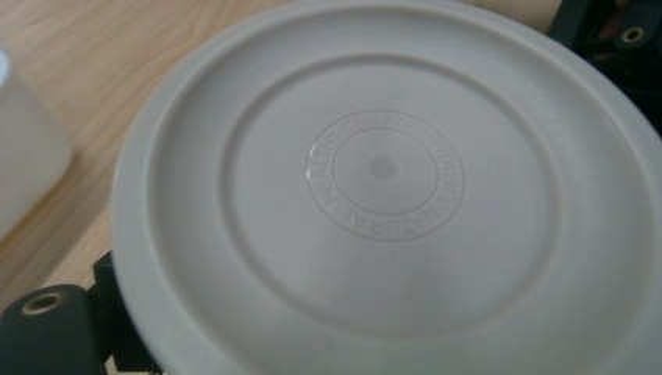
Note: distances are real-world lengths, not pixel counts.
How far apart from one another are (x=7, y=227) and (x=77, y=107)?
79 millimetres

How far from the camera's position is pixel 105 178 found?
0.16 metres

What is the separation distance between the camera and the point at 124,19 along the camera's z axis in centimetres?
22.9

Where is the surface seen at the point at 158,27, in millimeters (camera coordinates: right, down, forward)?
(-115, -107, 224)

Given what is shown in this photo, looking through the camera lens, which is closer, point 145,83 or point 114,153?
point 114,153

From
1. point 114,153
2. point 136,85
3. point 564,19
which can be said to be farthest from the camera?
point 136,85

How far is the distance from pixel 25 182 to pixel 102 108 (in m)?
0.06

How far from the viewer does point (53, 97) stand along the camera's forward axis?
7.44 inches

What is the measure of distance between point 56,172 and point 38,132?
0.069ft

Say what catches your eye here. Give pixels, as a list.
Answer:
- round off-white lid (381, 167)

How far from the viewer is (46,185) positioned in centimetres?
14.3

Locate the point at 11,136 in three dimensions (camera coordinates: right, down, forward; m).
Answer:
(-0.117, -0.019, 0.123)

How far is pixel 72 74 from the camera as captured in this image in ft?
0.65

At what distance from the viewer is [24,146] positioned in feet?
0.42

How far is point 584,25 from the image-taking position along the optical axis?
0.12 meters

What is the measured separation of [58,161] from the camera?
0.481 ft

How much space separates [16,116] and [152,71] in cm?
8.8

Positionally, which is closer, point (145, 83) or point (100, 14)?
point (145, 83)
